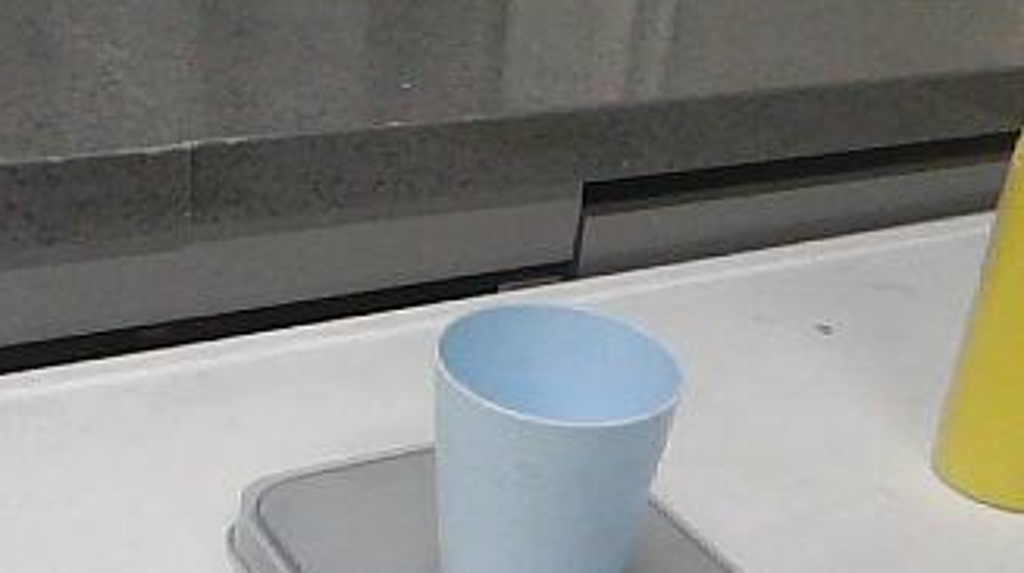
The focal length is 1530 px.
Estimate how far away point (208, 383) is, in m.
0.654
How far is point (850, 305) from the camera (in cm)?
80.8
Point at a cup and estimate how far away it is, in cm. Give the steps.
Pixel: (540, 530)
Edges: (436, 466), (652, 466)
Size in pixels = 652 − 436 = 216 px
Physical size ≈ 6.4 cm
Distance = focal length × physical size ÷ size in pixels = 1530 × 6.4 ÷ 216 = 45.3 cm
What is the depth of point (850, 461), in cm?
66.0
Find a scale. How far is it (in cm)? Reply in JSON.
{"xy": [330, 543], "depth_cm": 50.1}
